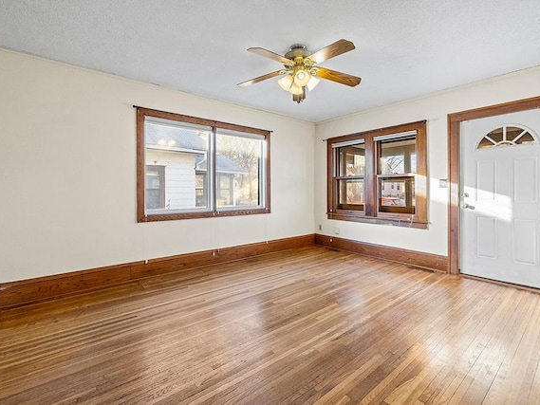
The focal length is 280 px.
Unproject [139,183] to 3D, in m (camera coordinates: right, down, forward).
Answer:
(-1.79, -0.26, 3.91)

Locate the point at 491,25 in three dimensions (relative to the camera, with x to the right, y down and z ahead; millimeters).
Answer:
(1967, -1577, 2439)

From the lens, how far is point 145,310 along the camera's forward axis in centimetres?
288

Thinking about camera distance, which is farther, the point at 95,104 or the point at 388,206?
the point at 388,206

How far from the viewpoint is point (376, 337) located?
2.29 meters

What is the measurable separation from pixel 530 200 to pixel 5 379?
526cm

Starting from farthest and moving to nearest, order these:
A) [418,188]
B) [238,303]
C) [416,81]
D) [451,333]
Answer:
[418,188] → [416,81] → [238,303] → [451,333]

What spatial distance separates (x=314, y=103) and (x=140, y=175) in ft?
9.78

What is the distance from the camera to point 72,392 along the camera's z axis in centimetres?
174

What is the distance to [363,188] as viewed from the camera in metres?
5.37

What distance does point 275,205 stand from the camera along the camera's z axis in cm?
553

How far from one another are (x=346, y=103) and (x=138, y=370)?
14.9 feet

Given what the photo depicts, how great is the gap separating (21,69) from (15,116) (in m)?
0.51

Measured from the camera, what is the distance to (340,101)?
4643 millimetres

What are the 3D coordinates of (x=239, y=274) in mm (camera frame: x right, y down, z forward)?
(-435, 1046, 4085)

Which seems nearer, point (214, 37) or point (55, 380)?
point (55, 380)

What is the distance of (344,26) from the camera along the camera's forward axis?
251 cm

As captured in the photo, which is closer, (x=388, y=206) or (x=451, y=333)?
(x=451, y=333)

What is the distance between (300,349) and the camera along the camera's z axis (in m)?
2.13

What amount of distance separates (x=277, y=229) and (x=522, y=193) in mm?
3744

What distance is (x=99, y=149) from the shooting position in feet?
11.8

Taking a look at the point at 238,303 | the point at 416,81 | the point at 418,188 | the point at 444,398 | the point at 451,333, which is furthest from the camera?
the point at 418,188

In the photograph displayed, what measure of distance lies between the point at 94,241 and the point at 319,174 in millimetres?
4286
